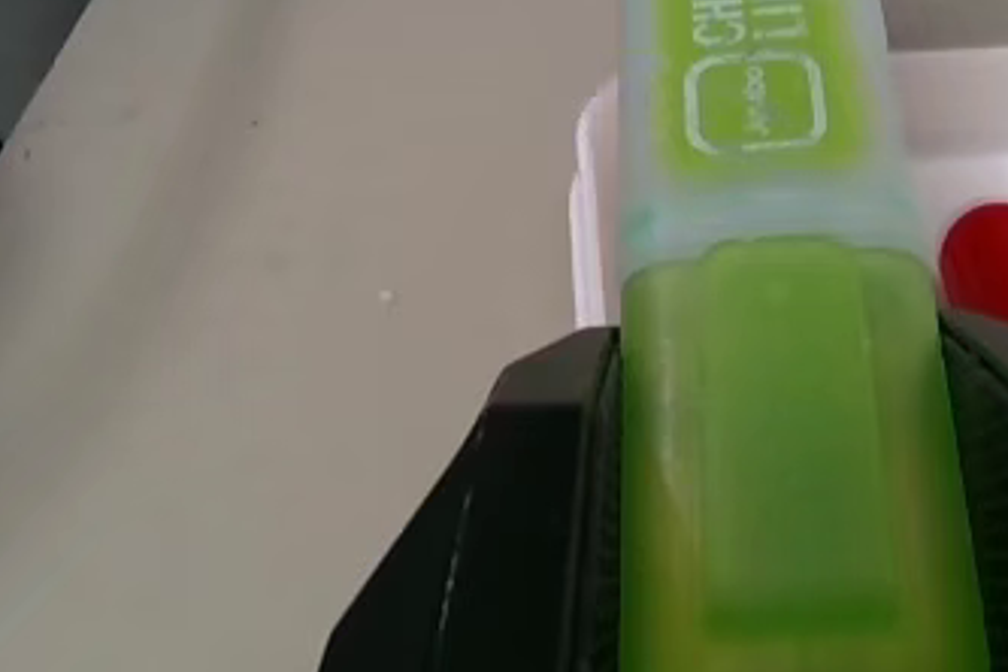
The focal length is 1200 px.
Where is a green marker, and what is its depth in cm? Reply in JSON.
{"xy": [797, 606], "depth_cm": 7.9}
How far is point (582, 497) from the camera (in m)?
0.07
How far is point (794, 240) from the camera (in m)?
0.10
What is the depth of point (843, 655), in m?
0.08
